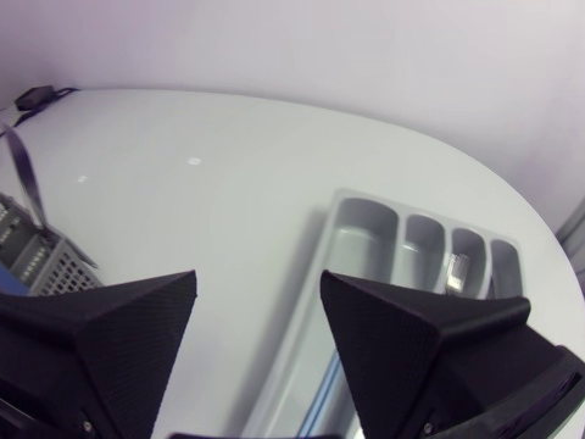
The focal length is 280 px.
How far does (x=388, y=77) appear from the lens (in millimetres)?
512

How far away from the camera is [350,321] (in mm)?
87

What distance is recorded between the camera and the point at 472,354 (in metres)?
0.043

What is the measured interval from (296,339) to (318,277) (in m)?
0.065

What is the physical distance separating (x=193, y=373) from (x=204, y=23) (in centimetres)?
68.2

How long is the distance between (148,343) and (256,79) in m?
0.652

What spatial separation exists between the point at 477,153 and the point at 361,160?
13.96 inches

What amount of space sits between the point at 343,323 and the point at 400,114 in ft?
1.945

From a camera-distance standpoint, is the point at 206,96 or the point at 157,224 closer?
the point at 157,224

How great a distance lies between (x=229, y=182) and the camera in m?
0.420

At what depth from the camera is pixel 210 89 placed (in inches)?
25.46

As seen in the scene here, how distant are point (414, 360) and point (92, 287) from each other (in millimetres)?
318

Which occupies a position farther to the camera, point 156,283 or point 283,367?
point 283,367

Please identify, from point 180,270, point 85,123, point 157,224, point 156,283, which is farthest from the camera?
point 85,123

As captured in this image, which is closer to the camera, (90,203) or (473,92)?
(90,203)

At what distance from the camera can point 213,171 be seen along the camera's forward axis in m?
0.436

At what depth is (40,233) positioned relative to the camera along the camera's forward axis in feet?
0.632

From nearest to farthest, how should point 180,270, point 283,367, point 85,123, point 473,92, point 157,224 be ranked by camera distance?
point 283,367, point 180,270, point 157,224, point 473,92, point 85,123

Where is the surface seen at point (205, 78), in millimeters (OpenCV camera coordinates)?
(-219, -364, 624)

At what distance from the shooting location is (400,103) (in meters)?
0.547

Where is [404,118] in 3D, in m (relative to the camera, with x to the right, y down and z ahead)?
(0.261, -0.225, 0.572)

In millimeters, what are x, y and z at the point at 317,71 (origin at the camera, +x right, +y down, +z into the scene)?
(62, -324, 548)

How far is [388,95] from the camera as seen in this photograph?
0.544 metres
